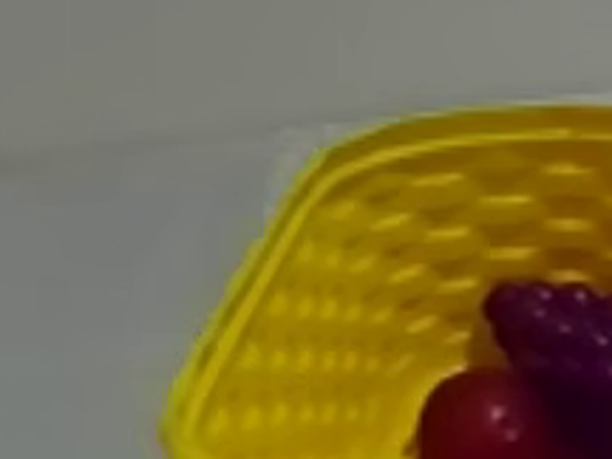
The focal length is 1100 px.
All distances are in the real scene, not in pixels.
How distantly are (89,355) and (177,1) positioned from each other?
0.265m

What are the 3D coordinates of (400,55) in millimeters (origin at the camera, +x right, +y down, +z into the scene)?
(59, -112, 697)

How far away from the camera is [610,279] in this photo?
0.431 metres

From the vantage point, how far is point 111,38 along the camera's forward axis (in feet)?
2.338

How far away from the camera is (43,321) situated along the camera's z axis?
0.575 metres

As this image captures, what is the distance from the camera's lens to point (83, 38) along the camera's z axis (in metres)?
0.713

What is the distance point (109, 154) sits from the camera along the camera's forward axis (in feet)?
2.440

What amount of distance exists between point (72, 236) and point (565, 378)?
1.176 ft

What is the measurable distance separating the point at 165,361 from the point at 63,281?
0.124 meters

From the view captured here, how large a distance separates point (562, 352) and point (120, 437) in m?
0.197

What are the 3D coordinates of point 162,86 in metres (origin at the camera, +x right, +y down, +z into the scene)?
(-0.096, -0.096, 0.725)

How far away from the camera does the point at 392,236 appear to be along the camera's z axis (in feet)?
1.412

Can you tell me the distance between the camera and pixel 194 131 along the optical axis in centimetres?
73.7

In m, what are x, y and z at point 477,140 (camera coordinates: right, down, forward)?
(0.067, -0.035, 0.429)

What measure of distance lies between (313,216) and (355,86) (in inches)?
12.69

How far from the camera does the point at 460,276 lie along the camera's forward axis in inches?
17.43

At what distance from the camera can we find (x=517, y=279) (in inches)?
17.40

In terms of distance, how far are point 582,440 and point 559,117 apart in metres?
0.128
